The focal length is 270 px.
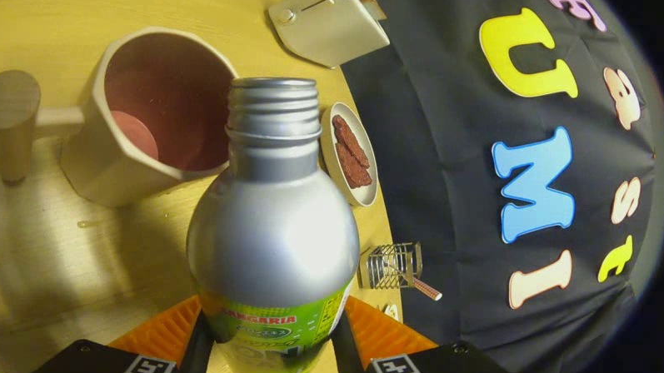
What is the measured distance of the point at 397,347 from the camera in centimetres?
9.0

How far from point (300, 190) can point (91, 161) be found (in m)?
0.109

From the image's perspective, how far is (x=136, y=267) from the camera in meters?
0.152

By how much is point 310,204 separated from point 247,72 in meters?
0.325

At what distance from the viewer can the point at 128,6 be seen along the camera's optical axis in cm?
17.9

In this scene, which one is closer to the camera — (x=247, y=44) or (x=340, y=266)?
(x=340, y=266)

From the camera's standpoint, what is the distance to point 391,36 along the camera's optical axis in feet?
2.243

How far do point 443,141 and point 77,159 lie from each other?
2.482 feet

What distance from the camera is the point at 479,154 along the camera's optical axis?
0.667m

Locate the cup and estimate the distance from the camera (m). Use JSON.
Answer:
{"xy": [153, 116], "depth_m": 0.169}

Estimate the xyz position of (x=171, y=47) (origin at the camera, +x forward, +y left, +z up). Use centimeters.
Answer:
(11.5, 8.5, 9.2)

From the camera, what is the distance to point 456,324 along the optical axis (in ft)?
2.381

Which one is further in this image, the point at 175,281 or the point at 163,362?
the point at 175,281

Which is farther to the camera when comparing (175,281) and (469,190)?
(469,190)

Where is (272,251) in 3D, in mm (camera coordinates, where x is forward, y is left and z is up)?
(73, 16, -21)

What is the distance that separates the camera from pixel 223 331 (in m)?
0.090

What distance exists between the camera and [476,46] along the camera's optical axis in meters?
0.600

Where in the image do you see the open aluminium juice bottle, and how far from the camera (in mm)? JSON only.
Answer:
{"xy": [274, 228], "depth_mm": 74}

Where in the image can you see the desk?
(12, 254)

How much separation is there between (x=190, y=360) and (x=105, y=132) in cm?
10.8
